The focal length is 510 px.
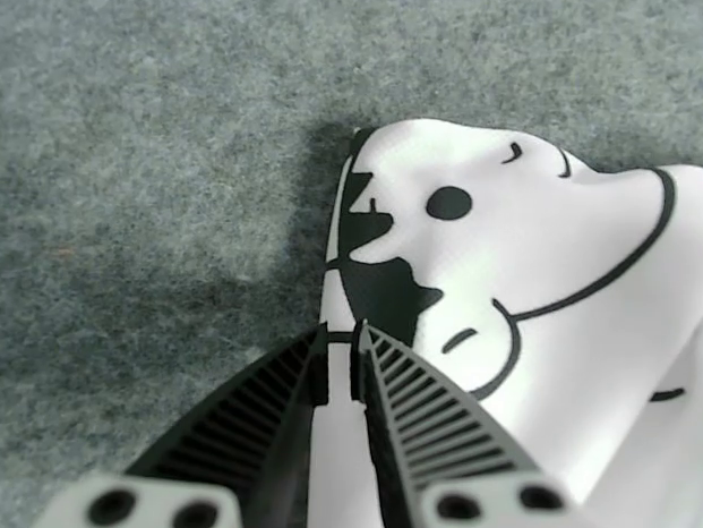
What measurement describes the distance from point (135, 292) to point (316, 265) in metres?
0.053

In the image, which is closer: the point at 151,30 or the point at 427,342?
the point at 427,342

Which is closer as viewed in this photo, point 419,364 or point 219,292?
point 419,364

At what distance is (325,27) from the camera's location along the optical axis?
162 millimetres

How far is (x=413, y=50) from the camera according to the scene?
0.540 ft

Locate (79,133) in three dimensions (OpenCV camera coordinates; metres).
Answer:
(-0.079, -0.038, 0.150)

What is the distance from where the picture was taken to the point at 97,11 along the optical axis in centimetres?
15.3

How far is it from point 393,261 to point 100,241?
85mm

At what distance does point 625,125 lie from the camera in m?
0.171

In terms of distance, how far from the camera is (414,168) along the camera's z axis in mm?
145

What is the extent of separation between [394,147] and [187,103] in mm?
64

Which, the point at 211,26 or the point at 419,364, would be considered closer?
the point at 419,364

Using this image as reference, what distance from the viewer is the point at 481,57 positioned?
6.58 inches

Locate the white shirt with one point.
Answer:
(523, 286)

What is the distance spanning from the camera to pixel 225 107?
0.156 meters

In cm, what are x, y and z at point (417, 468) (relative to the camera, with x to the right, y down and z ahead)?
(1.0, 3.3, 8.2)

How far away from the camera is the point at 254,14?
159 mm

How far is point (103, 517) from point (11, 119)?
127mm
